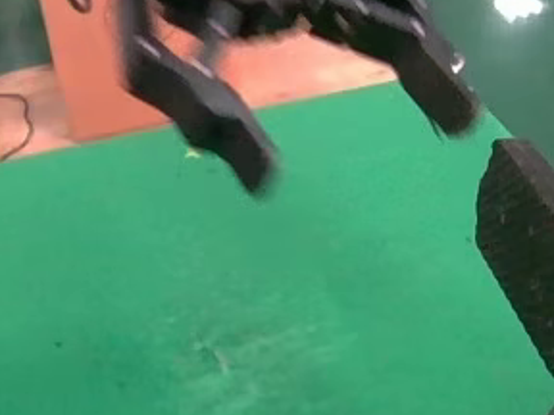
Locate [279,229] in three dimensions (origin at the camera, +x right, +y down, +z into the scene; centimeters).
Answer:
(0.0, 1.9, 78.4)

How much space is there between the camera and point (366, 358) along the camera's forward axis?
0.672 metres

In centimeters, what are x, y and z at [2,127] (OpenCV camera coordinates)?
(-67.9, -19.6, 200.0)

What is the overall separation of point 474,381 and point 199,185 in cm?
31.6

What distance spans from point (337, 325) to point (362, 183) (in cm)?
18.8

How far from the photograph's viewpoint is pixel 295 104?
94.4 centimetres

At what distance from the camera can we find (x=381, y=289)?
2.392 feet

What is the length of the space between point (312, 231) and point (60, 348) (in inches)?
9.94

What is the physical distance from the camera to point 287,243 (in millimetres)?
769

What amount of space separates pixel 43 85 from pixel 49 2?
0.553 meters

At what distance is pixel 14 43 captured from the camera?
229.9cm

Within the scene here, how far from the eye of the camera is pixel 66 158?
855mm

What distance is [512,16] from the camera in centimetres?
216.5

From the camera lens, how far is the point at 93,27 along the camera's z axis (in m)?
1.647

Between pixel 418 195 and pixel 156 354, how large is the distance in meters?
0.308

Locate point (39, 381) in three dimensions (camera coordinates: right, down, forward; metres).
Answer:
(-0.182, 0.133, 0.637)

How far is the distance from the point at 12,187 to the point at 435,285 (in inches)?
16.13

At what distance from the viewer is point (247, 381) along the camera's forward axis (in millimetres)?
648
